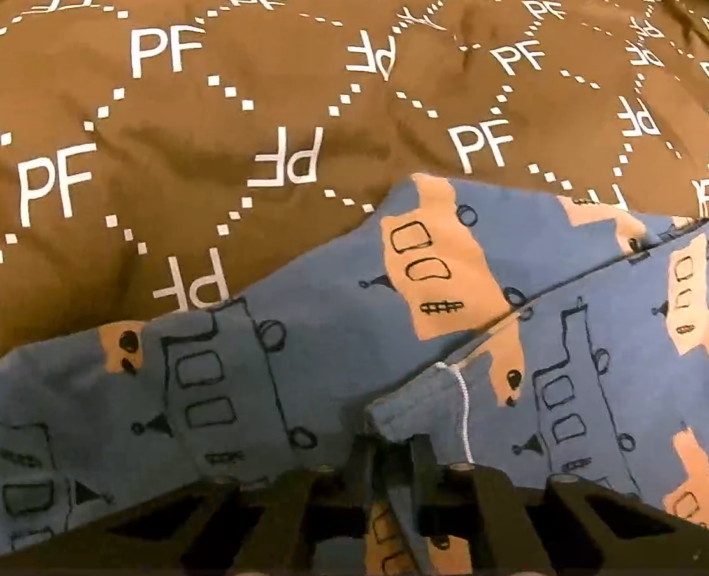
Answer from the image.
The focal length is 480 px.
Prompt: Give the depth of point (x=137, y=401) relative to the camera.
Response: That's 0.134 m.

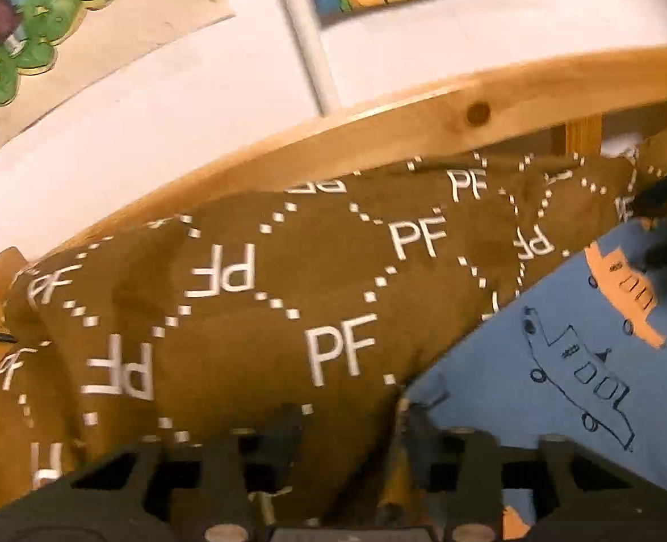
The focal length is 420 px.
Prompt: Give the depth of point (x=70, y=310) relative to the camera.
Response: That's 0.177 m.

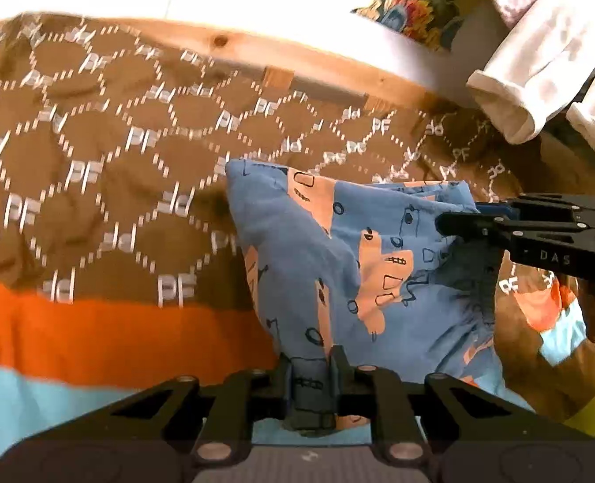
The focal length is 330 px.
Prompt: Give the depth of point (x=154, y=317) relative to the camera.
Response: That's 0.220 m.

